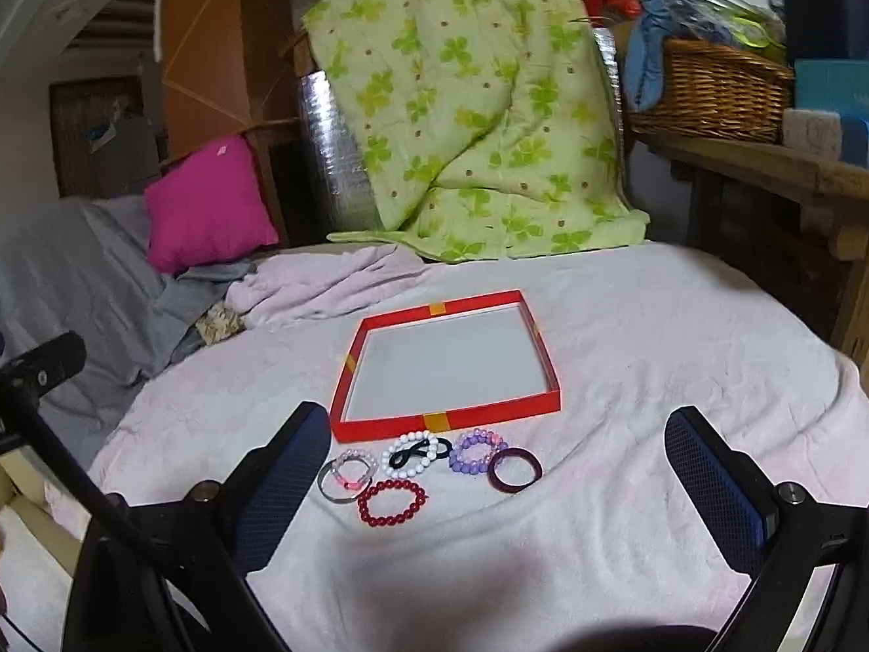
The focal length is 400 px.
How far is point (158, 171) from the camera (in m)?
0.959
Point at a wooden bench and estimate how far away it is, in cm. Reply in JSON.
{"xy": [816, 173], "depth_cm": 39.2}
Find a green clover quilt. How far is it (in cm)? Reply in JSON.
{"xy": [462, 88], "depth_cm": 102.3}
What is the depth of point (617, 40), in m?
0.881
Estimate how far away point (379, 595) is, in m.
0.250
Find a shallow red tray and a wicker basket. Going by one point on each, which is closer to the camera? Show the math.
Shallow red tray: pixel (448, 421), depth ≈ 42.3 cm
Wicker basket: pixel (704, 88), depth ≈ 68.7 cm
Compare the depths: 42.3 < 68.7
Answer: shallow red tray
